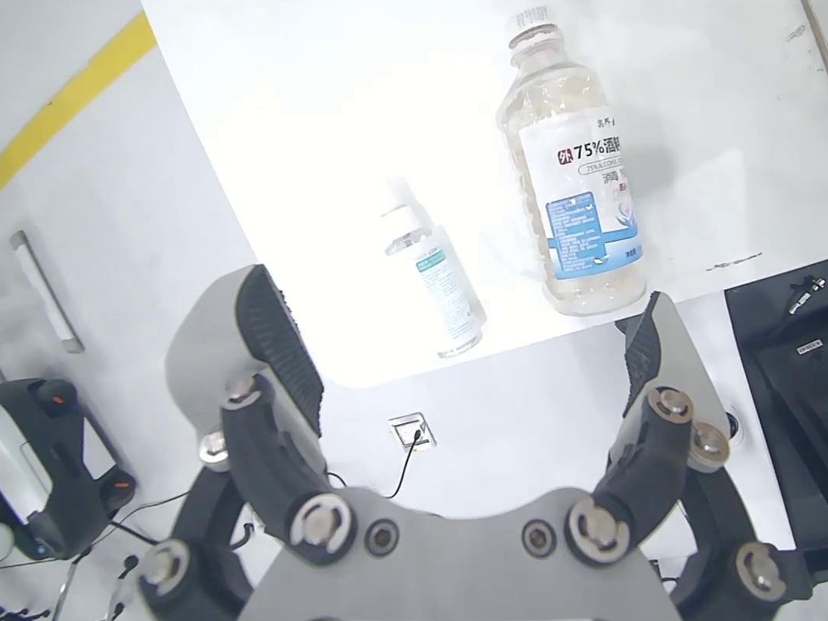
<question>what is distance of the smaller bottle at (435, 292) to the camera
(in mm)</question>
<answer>268 millimetres.</answer>
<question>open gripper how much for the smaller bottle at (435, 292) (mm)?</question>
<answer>38 millimetres.</answer>
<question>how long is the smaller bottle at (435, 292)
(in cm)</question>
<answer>12.0 centimetres.</answer>
